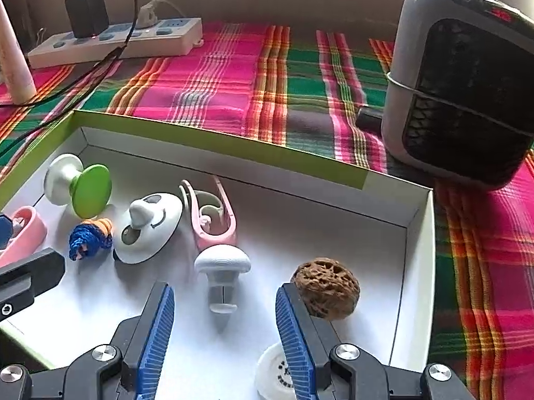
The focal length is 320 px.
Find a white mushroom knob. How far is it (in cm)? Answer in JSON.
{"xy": [222, 262], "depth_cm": 13.9}
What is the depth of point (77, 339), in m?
0.141
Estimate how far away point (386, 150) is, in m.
0.211
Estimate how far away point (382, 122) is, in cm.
20.0
